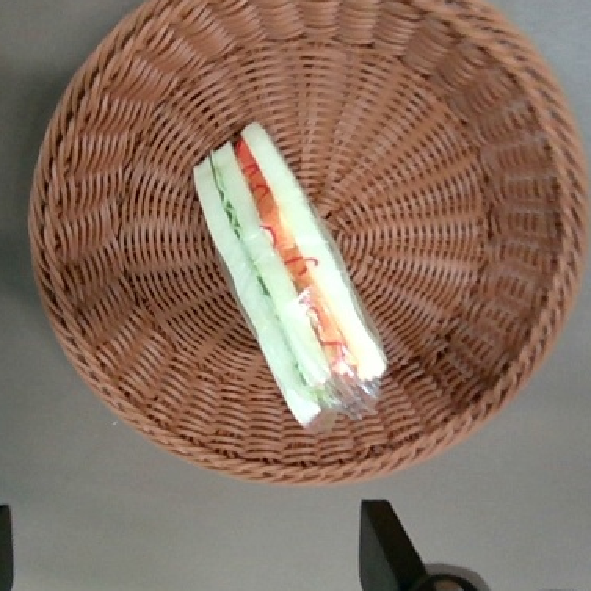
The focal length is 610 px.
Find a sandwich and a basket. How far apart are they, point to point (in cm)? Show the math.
Sandwich: at (287, 275), depth ≈ 27.9 cm
Basket: at (129, 96), depth ≈ 31.3 cm
Offset across the image ≈ 12.3 cm
Depth offset = 31.3 − 27.9 = 3.4 cm
Distance = √(offset across the image² + depth offset²) = √(12.3² + 3.4²) = 12.8 cm
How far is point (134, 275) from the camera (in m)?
0.372
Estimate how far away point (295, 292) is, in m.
0.277
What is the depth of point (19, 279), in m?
0.382
